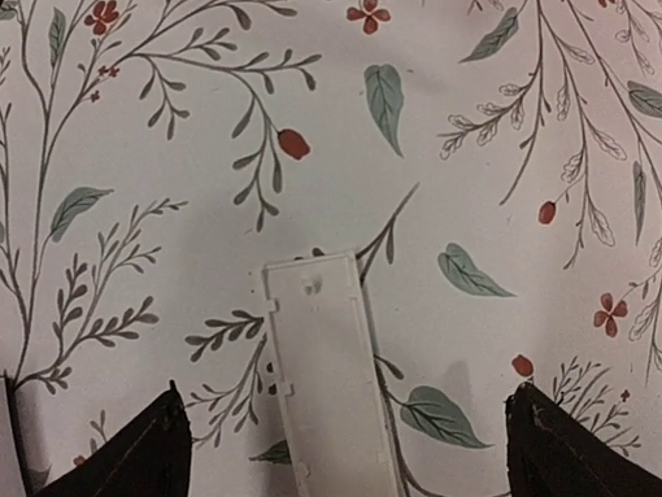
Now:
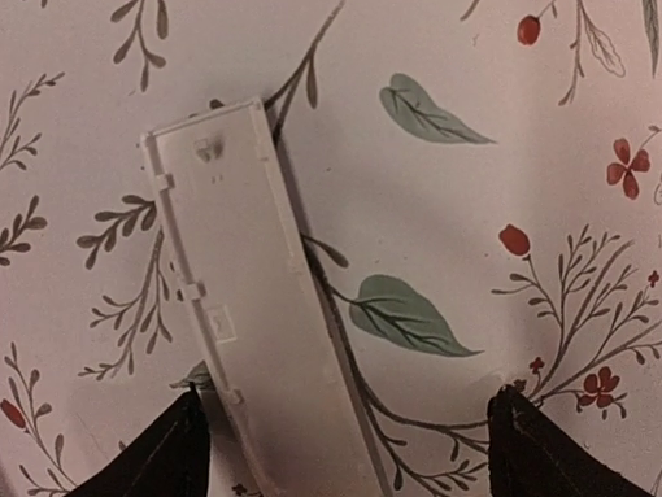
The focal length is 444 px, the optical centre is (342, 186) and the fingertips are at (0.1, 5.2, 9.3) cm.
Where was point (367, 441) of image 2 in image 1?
out of view
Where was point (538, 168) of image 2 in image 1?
[543, 314]
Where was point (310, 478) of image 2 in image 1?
out of view
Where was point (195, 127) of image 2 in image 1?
[300, 268]
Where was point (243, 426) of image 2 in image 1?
[308, 492]
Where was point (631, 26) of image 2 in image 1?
[623, 206]
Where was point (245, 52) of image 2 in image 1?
[343, 215]
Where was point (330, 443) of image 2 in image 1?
out of view
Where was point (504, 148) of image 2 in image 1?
[521, 300]
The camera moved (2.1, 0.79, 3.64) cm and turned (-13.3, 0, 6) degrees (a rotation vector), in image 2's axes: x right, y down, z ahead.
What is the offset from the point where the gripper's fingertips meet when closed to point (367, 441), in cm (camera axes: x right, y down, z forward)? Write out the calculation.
Match in image 1: out of view, so can't triangulate
Depth ≈ 9.5 cm
Right of the camera ≈ 0.6 cm
Down from the camera ≈ 6.2 cm
From the fingertips = (right, down, depth) - fingertips = (0.6, 6.2, 9.5) - (0.1, 5.2, 9.3) = (0.5, 1.0, 0.2) cm
Between the fingers? yes
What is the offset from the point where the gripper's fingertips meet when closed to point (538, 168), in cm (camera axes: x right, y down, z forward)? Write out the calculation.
Match in image 1: (543, 314)
Lens distortion: too large to triangulate
Depth ≈ 9.4 cm
Right of the camera ≈ 4.5 cm
Down from the camera ≈ -0.4 cm
From the fingertips = (right, down, depth) - fingertips = (4.5, -0.4, 9.4) - (0.1, 5.2, 9.3) = (4.4, -5.6, 0.1) cm
Between the fingers? no
